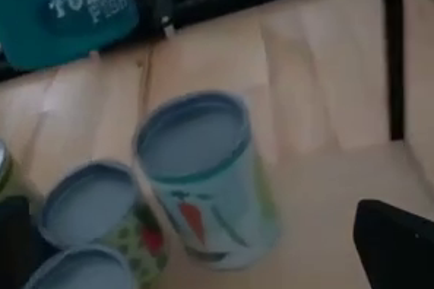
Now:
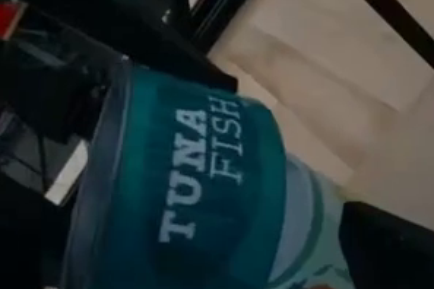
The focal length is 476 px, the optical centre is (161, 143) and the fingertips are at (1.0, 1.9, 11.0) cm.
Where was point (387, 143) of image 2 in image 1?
[315, 160]
